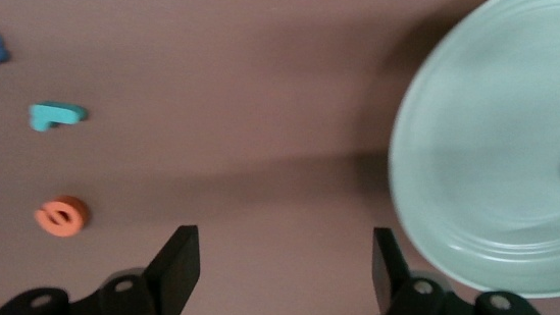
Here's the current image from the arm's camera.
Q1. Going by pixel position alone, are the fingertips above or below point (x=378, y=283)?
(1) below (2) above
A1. (2) above

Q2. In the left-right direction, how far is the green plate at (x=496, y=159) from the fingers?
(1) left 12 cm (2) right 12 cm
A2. (2) right 12 cm

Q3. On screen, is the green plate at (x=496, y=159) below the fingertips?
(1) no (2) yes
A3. (1) no

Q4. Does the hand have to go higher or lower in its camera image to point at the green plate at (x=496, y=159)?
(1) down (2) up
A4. (2) up

